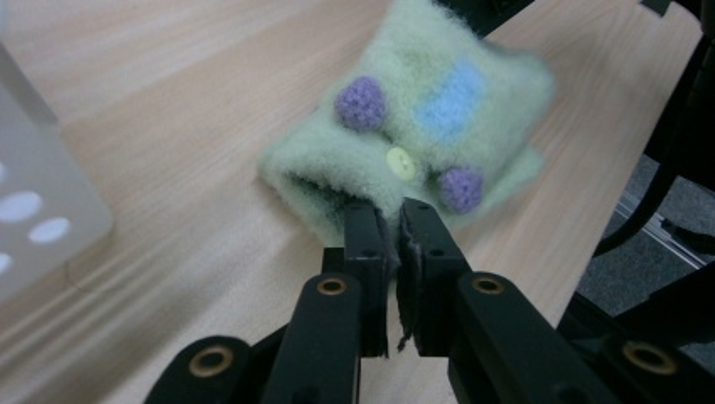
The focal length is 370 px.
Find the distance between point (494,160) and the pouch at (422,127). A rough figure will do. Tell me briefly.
Straight-line distance, point (494,160) to the pouch at (422,127): 3 centimetres.
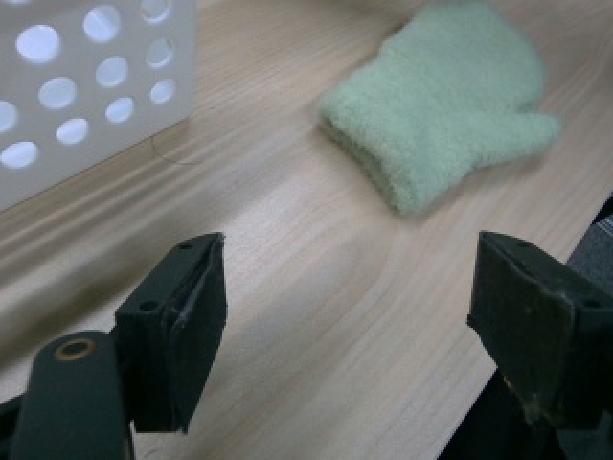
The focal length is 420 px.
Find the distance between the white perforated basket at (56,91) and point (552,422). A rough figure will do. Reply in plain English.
Straight-line distance, the white perforated basket at (56,91) to point (552,422): 13 centimetres.
